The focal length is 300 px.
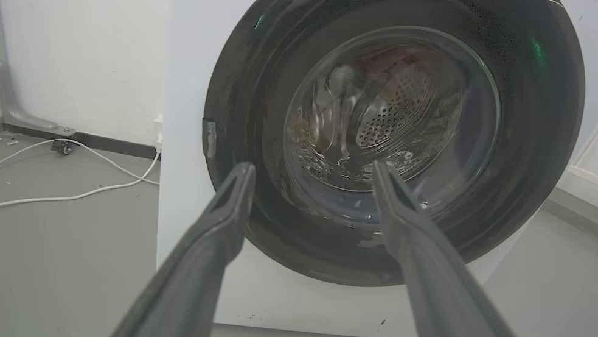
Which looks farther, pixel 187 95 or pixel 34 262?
pixel 34 262

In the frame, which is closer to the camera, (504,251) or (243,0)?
(243,0)

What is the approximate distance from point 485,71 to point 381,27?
5.86 inches

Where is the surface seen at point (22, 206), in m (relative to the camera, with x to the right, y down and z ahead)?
(-0.736, 0.103, 0.819)

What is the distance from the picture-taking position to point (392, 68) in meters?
0.401

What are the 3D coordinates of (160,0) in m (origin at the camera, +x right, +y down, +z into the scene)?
(-0.403, -0.490, 0.858)

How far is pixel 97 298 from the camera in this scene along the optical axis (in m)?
0.652

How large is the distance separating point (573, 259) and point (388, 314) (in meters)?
1.027

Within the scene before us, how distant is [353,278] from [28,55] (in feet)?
3.880

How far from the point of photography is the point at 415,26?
1.110ft

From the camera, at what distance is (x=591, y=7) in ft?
1.107

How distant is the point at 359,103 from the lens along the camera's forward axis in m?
0.437

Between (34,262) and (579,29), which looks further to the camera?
(34,262)

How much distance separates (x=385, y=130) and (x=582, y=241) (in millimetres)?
1416

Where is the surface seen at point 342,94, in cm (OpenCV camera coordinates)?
(6.3, -10.7, 42.4)

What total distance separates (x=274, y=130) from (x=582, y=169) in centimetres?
177.4

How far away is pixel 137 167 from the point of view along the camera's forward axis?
108.6 cm

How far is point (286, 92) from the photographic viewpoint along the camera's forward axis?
1.235 feet

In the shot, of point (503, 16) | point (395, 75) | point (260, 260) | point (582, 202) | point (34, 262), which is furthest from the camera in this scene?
point (582, 202)

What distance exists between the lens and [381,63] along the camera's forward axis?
1.299 ft

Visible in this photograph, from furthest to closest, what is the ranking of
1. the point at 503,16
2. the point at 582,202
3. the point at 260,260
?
the point at 582,202
the point at 260,260
the point at 503,16

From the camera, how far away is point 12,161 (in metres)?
0.965

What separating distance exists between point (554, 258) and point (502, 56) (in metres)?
1.161
